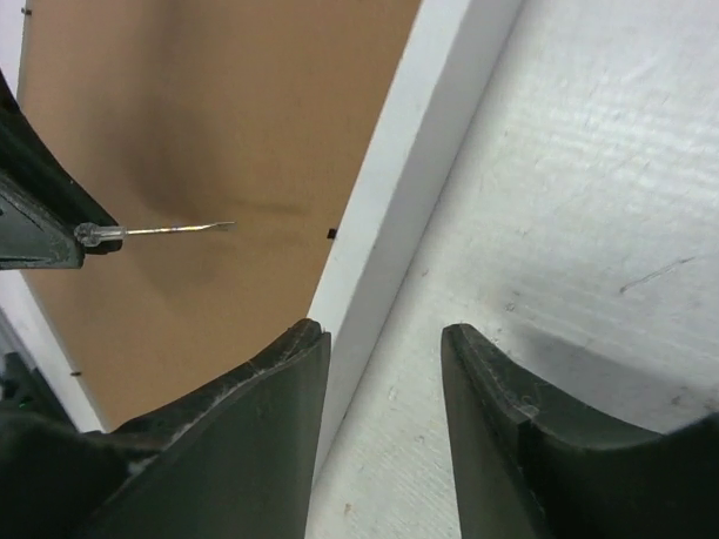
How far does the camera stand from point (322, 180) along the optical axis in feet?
0.647

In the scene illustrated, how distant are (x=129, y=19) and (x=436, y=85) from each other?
23.9cm

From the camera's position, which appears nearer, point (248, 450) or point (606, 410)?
point (248, 450)

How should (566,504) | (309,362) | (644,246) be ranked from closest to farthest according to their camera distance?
(566,504) → (309,362) → (644,246)

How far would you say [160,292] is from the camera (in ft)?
0.968

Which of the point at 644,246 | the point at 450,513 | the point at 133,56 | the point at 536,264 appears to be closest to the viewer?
the point at 644,246

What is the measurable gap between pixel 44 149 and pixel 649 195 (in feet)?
0.792

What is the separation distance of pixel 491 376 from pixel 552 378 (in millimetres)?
72

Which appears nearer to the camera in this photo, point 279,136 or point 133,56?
point 279,136

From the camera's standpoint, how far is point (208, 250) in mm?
257

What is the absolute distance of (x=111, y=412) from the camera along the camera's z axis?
13.77 inches

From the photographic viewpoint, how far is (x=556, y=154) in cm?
15.3

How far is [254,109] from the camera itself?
0.742 feet

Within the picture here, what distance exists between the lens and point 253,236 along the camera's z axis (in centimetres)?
23.1

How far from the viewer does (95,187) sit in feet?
1.152

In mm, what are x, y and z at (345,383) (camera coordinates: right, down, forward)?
(-5, 47, 211)

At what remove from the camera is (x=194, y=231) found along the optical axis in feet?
0.867

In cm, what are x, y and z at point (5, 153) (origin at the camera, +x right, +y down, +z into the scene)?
(-14.9, -4.9, 22.2)

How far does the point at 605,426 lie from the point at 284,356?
65mm

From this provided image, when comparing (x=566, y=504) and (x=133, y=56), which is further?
(x=133, y=56)

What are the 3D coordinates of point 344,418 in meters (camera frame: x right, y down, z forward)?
(-0.006, 0.065, 0.223)

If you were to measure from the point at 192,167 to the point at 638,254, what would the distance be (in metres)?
0.213
